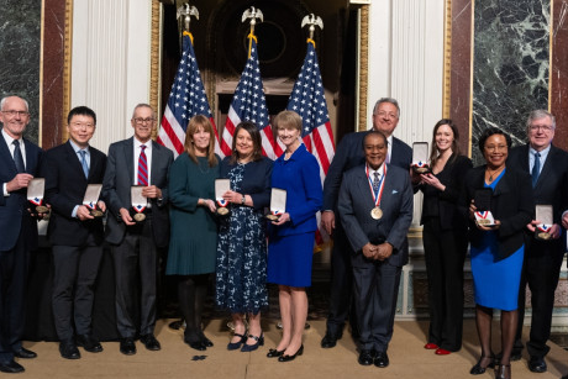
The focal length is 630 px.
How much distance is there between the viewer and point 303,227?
4313 mm

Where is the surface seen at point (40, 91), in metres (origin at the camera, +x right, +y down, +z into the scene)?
(-2.27, -0.91, 5.93)

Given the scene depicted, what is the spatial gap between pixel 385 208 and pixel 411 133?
6.50 feet

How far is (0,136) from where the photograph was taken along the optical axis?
13.8 feet

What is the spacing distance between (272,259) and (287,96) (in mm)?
4446

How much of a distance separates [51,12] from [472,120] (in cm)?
412

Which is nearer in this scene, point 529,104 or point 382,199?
point 382,199

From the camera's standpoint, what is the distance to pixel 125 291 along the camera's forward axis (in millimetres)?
4537

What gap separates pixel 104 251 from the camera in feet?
15.5

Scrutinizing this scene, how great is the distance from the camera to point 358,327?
15.6ft

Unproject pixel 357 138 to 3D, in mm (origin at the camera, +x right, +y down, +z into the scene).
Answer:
(570, -392, 4837)

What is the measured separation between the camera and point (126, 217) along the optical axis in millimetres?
4358

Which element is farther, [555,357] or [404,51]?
[404,51]

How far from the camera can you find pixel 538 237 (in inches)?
150

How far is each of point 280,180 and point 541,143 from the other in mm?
1784

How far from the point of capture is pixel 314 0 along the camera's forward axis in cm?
844

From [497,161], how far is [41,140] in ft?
13.6

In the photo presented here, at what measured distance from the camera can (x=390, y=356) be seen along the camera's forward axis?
4543 millimetres

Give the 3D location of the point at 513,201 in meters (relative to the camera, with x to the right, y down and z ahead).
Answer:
(1.43, 0.08, 3.87)

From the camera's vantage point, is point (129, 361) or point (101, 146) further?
point (101, 146)

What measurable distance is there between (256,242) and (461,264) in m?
1.54
